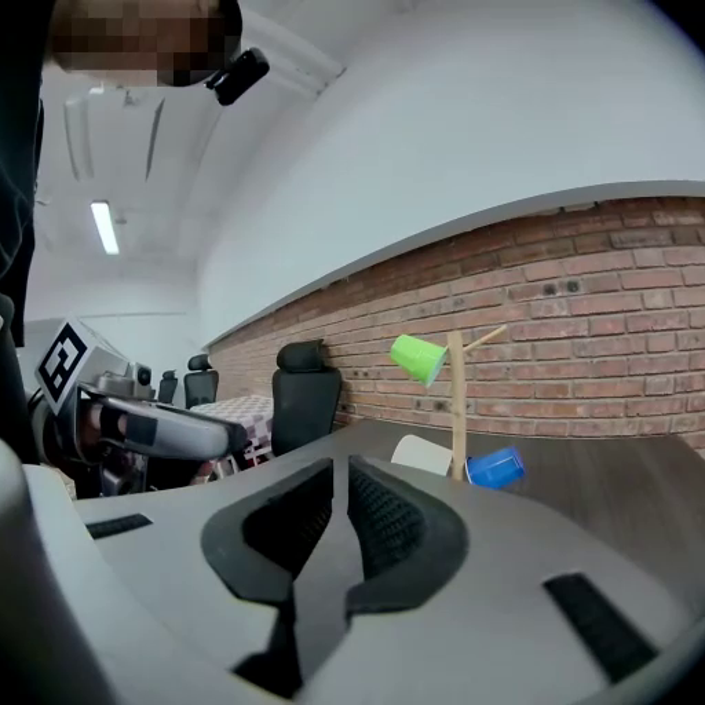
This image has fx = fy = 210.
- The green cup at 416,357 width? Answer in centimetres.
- 5.8 cm
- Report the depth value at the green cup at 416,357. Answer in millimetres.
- 308 mm
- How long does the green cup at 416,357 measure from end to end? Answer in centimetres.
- 8.5 cm
